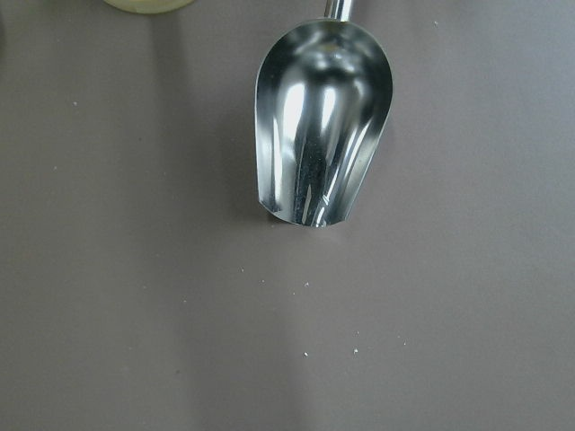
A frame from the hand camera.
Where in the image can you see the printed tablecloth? Not in this picture.
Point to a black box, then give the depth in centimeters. Not in frame.
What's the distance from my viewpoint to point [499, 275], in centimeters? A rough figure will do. 32
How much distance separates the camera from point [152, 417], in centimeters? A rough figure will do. 34
